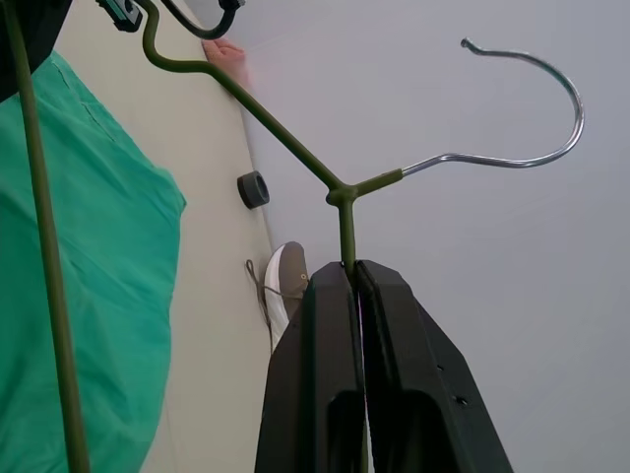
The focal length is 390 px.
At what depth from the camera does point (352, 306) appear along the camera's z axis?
2.94 inches

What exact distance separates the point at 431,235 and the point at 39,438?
56.6 centimetres

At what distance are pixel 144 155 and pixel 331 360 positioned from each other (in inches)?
16.36

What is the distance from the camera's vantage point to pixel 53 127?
0.31 meters

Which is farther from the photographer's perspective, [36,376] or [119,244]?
[119,244]

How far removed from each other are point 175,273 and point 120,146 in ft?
0.45

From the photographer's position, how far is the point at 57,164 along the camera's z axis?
0.30 meters

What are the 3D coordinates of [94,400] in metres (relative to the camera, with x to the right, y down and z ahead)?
(-0.135, 0.103, 0.240)

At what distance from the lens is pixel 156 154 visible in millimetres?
451

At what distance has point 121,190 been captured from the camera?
1.184ft

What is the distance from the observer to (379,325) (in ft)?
0.23

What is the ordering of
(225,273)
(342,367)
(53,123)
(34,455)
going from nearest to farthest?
(342,367)
(34,455)
(53,123)
(225,273)

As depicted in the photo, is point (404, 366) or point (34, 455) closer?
point (404, 366)

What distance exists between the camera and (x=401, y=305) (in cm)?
7.5

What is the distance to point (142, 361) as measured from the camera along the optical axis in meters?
0.30

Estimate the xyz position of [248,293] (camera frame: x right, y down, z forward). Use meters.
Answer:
(-0.090, 0.083, 0.569)

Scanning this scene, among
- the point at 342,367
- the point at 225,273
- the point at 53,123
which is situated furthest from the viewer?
the point at 225,273

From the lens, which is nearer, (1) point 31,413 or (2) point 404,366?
(2) point 404,366

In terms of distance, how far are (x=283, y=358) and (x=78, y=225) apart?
0.29 meters

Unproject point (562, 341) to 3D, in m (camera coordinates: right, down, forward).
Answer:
(0.366, 0.153, 0.556)

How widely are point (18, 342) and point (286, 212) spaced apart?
1.790ft

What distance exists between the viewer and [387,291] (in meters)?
0.08

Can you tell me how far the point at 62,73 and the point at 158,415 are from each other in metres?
0.31
